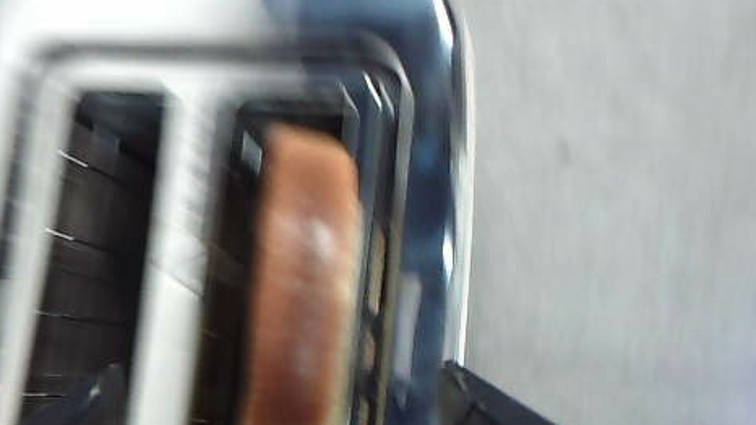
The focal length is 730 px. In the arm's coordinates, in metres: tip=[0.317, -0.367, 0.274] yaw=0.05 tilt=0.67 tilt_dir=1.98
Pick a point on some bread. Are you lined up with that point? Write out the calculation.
Bread: at (294, 336)
Going straight down, the gripper lands at: (350, 403)
Gap right in the image ~ -0.013 m
Gap up in the image ~ 0.018 m
Image right, in the arm's axes = (cos(yaw), sin(yaw)) = (cos(0.05), sin(0.05)) = (0.999, 0.050)
Image up, in the arm's axes = (-sin(yaw), cos(yaw)) = (-0.050, 0.999)
Move = gap right * image right + gap up * image up = -0.013 * (0.999, 0.050) + 0.018 * (-0.050, 0.999) = (-0.014, 0.017) m
New position = tip + move = (0.317, -0.367) + (-0.014, 0.017) = (0.303, -0.350) m
Distance to move = sqrt((-0.014)**2 + 0.017**2) = 0.022 m
Lined up (within 0.02 m)? 0.022 >= 0.02, so no
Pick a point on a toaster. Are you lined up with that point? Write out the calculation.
Toaster: at (106, 12)
Going straight down, the gripper lands at: (350, 403)
Gap right in the image ~ -0.075 m
Gap up in the image ~ 0.126 m
Image right, in the arm's axes = (cos(yaw), sin(yaw)) = (cos(0.05), sin(0.05)) = (0.999, 0.050)
Image up, in the arm's axes = (-sin(yaw), cos(yaw)) = (-0.050, 0.999)
Move = gap right * image right + gap up * image up = -0.075 * (0.999, 0.050) + 0.126 * (-0.050, 0.999) = (-0.081, 0.122) m
New position = tip + move = (0.317, -0.367) + (-0.081, 0.122) = (0.236, -0.245) m
Distance to move = sqrt((-0.081)**2 + 0.122**2) = 0.146 m
Lined up (within 0.02 m)? 0.146 >= 0.02, so no
